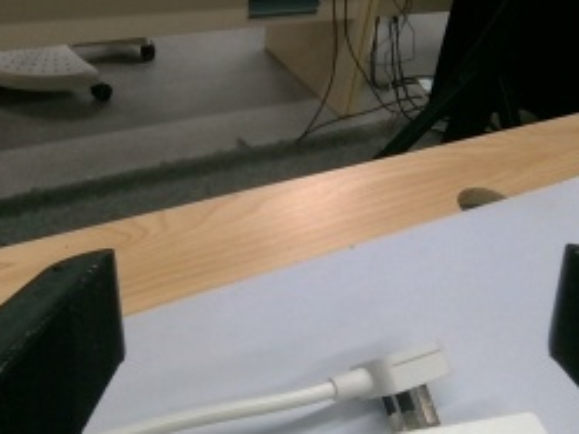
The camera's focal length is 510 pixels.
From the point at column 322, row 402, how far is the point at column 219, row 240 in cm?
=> The distance is about 14.3 centimetres.
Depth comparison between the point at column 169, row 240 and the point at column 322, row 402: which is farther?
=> The point at column 169, row 240 is more distant.
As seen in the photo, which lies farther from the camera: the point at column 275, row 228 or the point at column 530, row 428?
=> The point at column 275, row 228, it's more distant.
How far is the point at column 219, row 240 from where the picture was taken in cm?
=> Roughly 34.1 centimetres.
